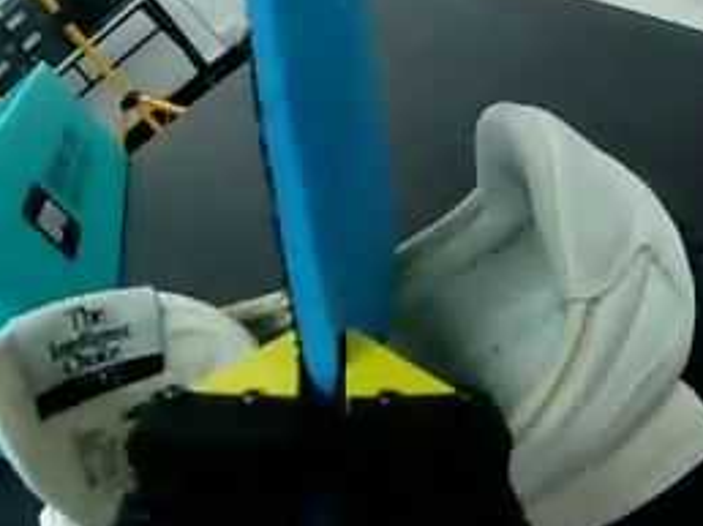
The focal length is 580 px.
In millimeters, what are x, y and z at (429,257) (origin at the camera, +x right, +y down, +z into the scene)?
(22, -1, 164)

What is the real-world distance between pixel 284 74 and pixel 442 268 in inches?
3.54

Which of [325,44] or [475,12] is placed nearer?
[325,44]

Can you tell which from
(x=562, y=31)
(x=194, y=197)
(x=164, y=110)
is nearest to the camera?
(x=562, y=31)

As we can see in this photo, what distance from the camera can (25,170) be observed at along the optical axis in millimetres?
402

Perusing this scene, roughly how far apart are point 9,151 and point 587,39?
1.408 feet

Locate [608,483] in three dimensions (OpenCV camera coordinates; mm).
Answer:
(77, 70, 153)

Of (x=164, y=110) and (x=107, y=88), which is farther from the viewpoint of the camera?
(x=107, y=88)

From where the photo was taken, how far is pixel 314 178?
9.3 centimetres

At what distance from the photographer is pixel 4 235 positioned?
328mm

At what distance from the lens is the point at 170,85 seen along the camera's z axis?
3005 mm

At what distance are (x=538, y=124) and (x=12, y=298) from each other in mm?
308

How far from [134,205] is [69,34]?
80.24 inches

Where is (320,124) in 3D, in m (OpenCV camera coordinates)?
(-0.005, -0.023, 0.092)

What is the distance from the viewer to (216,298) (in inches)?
14.20

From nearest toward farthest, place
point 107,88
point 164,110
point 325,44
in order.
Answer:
point 325,44 < point 164,110 < point 107,88

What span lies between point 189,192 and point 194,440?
0.443 m

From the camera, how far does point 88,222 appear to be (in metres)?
0.458

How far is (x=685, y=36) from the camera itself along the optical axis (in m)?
0.265

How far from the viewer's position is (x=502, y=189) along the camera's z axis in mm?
147

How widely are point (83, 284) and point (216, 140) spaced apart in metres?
0.210

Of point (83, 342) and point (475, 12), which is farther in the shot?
point (475, 12)

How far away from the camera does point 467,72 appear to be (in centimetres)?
36.9
